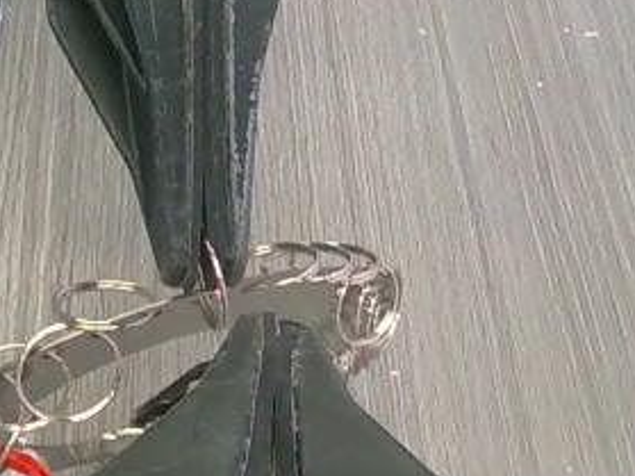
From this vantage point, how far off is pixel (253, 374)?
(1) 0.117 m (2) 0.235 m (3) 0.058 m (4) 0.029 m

(1) 0.117 m

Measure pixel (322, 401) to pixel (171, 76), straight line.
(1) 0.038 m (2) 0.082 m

(2) 0.082 m

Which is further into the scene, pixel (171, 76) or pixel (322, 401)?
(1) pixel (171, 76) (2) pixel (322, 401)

(1) pixel (171, 76)

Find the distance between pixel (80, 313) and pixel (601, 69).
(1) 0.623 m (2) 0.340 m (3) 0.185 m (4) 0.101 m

(2) 0.340 m

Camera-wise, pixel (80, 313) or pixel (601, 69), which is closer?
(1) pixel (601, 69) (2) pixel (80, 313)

(2) pixel (80, 313)

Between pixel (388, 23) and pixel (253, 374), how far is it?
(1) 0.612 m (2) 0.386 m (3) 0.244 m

(2) 0.386 m

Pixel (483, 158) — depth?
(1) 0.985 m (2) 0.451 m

(2) 0.451 m

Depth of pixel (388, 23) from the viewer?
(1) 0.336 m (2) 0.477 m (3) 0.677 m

(2) 0.477 m

